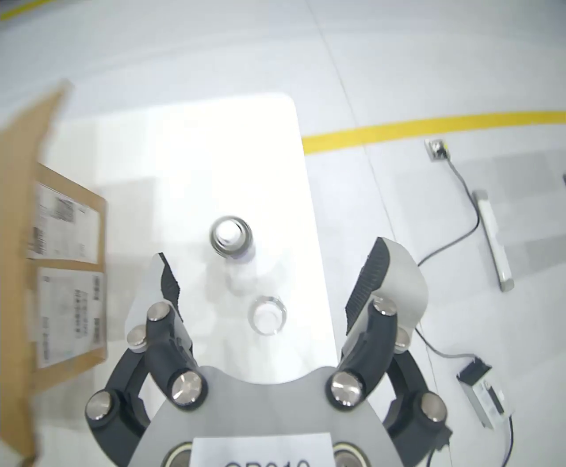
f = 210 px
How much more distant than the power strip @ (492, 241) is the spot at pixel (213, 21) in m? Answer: 0.252 m
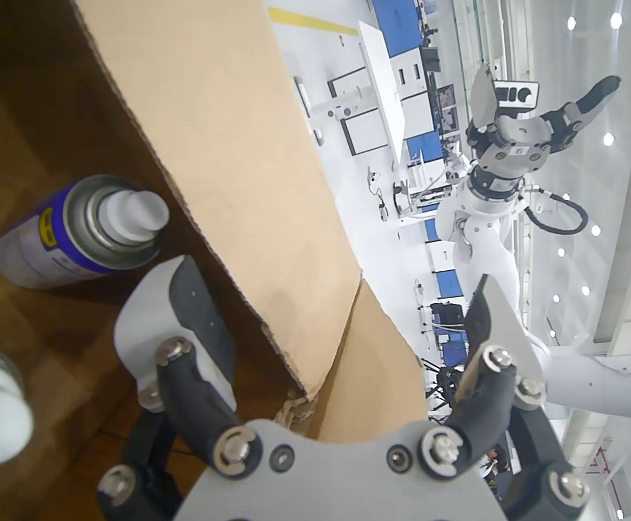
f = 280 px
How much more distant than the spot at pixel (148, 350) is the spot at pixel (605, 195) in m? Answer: 4.373 m
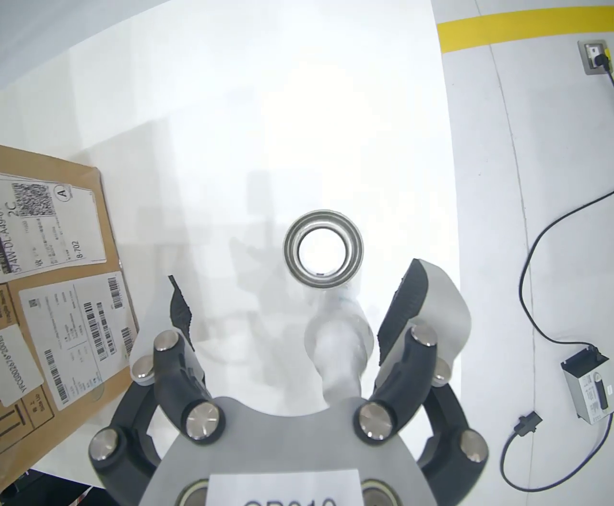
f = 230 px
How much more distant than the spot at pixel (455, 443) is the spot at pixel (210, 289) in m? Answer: 0.173 m
